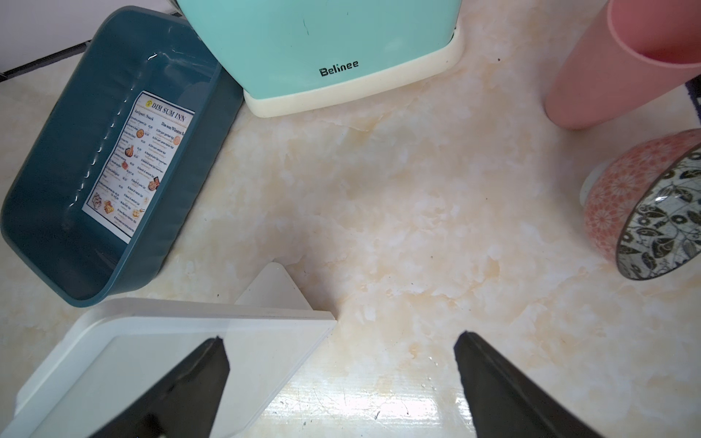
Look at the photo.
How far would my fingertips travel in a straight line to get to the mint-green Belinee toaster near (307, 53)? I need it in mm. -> 261 millimetres
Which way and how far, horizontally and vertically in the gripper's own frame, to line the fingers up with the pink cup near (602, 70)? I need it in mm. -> Right 201 millimetres, up 94 millimetres
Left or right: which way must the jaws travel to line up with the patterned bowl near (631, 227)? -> Right
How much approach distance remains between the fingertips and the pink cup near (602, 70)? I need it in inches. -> 6.1 inches
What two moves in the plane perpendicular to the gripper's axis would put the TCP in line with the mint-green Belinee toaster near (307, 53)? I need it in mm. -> Left 38 millimetres, up 110 millimetres
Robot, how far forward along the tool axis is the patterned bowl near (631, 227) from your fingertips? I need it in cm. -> 8.9 centimetres
